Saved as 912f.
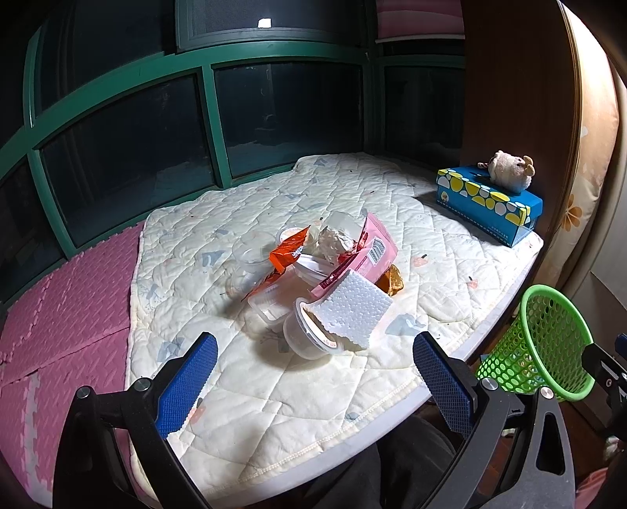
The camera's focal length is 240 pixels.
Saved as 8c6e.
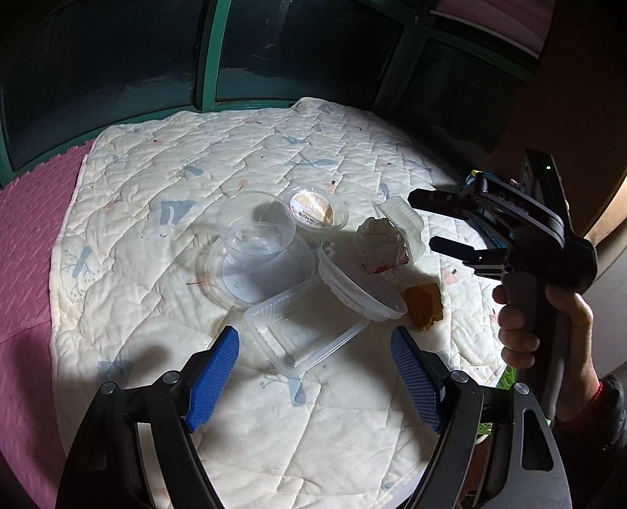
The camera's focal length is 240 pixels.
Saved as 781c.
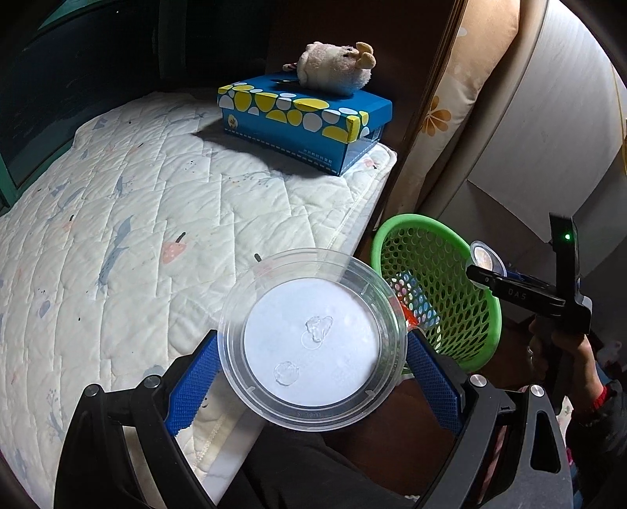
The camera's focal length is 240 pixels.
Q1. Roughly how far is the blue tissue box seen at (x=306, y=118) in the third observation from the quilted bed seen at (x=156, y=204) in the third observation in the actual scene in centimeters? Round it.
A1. ~20 cm.

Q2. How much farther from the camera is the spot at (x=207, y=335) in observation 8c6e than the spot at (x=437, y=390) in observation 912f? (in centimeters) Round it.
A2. 9 cm.

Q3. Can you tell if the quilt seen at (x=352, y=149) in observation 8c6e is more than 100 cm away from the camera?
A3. No.

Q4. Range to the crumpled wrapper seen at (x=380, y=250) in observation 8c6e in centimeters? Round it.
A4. ~22 cm.

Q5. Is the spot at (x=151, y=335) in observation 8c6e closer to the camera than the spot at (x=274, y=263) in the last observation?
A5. No.

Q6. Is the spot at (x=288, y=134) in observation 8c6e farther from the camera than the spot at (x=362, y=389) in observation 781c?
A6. Yes.

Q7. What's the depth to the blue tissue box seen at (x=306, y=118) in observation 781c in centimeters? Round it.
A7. ~24 cm.

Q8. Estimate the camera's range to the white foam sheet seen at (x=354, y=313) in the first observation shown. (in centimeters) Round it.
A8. ~23 cm.

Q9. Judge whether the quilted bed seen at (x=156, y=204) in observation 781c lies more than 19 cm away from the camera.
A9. Yes.

